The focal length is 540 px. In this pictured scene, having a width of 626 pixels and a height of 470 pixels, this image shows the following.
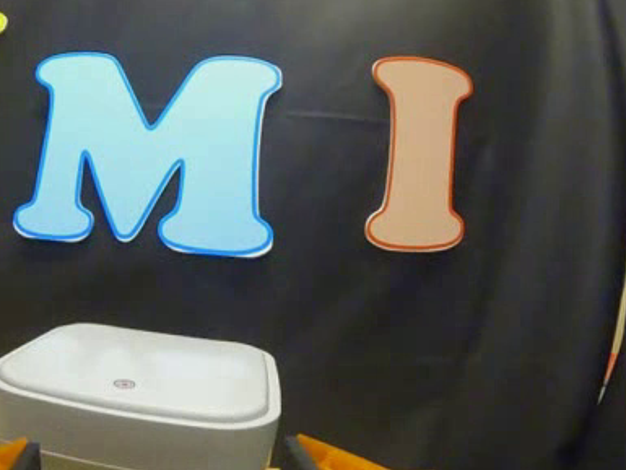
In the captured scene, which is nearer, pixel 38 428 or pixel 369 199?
pixel 38 428

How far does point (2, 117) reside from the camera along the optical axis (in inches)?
24.36

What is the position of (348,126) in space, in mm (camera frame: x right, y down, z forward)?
(52, -162, 681)

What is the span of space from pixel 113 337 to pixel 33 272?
0.982 ft

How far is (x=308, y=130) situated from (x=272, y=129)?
0.047 m

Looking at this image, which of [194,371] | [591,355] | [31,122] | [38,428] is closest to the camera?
[38,428]

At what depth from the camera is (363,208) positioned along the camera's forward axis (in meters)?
0.694

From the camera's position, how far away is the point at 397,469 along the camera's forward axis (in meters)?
0.767

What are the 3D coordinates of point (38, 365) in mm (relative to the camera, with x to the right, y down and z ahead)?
(-186, 107, 315)

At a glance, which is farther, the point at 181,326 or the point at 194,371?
the point at 181,326

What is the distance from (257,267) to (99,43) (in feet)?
1.379

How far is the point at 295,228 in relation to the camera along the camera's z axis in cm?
67.9

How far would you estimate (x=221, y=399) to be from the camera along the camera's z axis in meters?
0.315

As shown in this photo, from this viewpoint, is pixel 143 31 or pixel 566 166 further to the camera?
pixel 566 166

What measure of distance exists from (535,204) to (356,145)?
0.293 m

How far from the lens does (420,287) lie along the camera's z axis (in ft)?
2.383

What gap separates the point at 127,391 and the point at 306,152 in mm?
456

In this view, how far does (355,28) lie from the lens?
0.686m

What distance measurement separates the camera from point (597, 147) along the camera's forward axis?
0.701 metres

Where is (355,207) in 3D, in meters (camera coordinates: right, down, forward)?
(0.058, -0.041, 0.692)

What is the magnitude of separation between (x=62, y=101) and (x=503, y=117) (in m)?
0.632

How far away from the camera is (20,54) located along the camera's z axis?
2.049 feet

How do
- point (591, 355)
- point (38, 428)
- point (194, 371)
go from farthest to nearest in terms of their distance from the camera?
point (591, 355)
point (194, 371)
point (38, 428)
